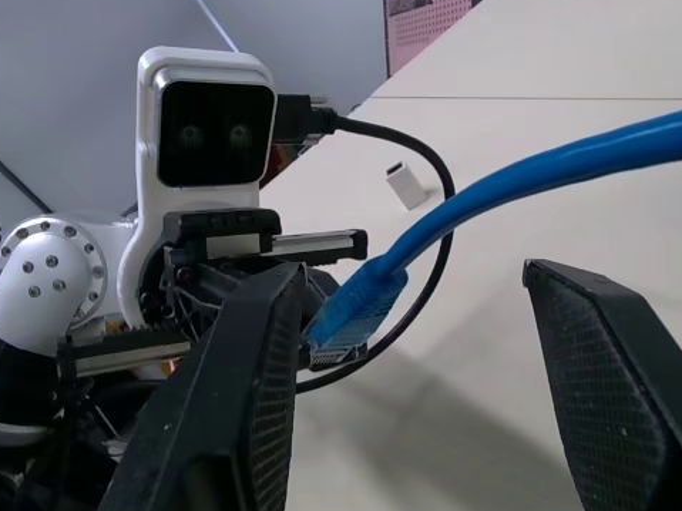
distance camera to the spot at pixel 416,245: 90 mm
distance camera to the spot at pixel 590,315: 74 mm
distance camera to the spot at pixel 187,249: 191 mm
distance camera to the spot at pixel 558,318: 87 mm
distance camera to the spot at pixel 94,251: 271 mm
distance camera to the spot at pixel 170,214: 203 mm
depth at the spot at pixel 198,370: 68 mm
